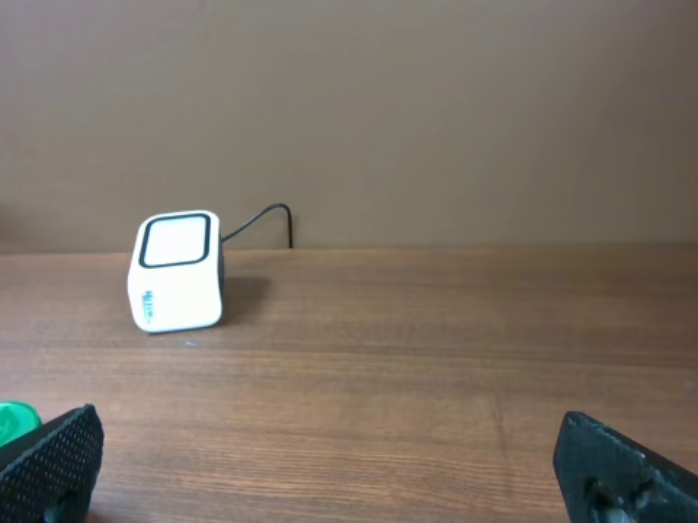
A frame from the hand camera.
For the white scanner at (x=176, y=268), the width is 91 mm.
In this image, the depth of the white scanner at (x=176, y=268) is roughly 467 mm.
